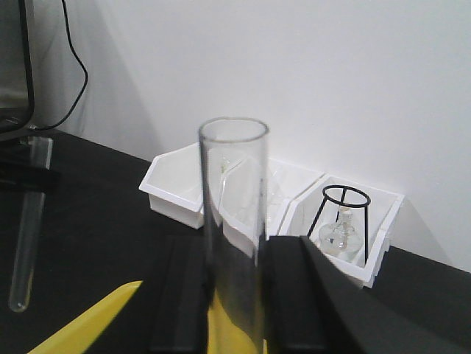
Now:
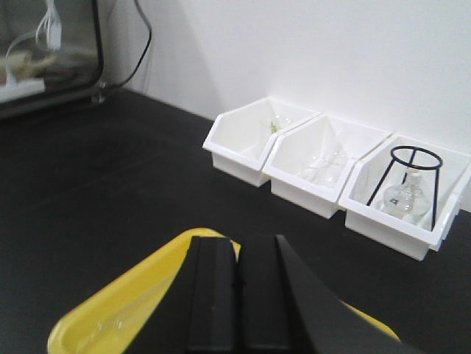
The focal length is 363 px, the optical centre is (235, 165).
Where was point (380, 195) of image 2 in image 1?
[315, 234]
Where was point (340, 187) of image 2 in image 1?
[277, 227]
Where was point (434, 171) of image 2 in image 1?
[363, 208]
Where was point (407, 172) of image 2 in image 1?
[339, 211]
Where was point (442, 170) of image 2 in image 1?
[370, 208]
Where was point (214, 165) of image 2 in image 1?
[151, 207]
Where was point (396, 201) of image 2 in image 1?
[331, 240]
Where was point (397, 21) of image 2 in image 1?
[322, 71]
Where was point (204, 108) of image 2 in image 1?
[143, 150]
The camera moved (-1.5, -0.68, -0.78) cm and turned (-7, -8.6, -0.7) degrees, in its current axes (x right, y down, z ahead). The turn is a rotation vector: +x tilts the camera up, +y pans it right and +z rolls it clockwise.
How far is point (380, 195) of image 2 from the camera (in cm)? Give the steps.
Match in image 1: (315, 234)
Lens distortion: small
Corrected for the turn = (315, 234) rotated by (7, 8.6, 0.7) degrees = (372, 192)
Shift in x = 372 - 380 = -8 px, too small to triangulate
Depth ≈ 65.1 cm
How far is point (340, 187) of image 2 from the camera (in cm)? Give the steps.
Match in image 1: (277, 227)
Lens distortion: small
Corrected for the turn = (277, 227) rotated by (7, 8.6, 0.7) degrees = (332, 184)
Shift in x = 332 - 340 = -8 px, too small to triangulate
Depth ≈ 62.0 cm
